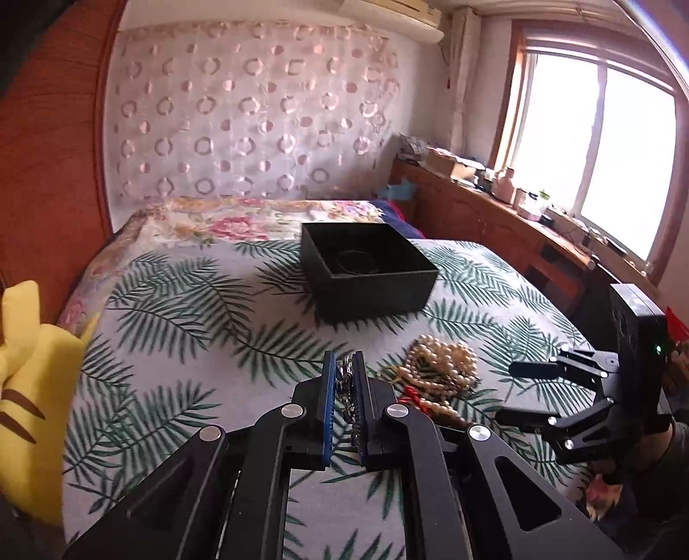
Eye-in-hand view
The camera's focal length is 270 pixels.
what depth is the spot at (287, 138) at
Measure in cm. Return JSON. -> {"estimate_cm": 175.7}
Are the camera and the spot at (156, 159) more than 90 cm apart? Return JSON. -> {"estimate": true}
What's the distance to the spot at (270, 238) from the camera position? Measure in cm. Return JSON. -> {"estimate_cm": 102.0}
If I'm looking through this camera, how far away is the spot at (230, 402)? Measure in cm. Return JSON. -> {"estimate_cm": 18.0}
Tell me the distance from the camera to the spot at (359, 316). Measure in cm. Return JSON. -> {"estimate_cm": 27.7}
